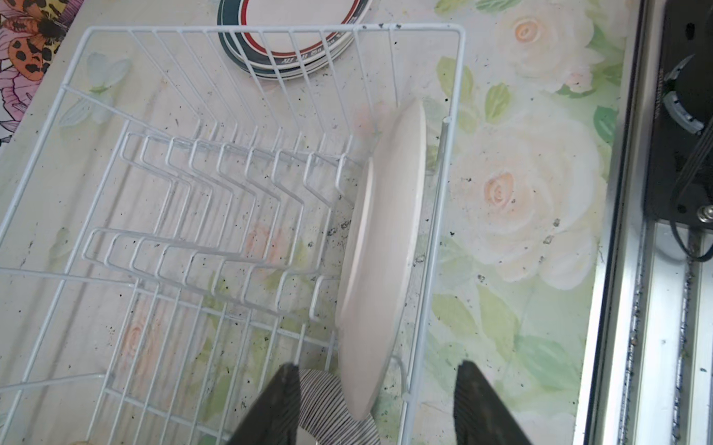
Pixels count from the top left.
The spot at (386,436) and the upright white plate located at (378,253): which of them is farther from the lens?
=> spot at (386,436)
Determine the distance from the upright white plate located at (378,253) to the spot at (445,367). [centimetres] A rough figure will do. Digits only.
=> 17
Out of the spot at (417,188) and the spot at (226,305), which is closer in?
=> spot at (417,188)
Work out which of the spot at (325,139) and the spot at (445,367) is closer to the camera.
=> spot at (445,367)
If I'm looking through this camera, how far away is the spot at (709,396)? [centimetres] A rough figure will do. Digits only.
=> 23
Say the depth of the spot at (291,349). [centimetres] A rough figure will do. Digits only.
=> 32
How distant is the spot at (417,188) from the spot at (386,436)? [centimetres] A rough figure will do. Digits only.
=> 22
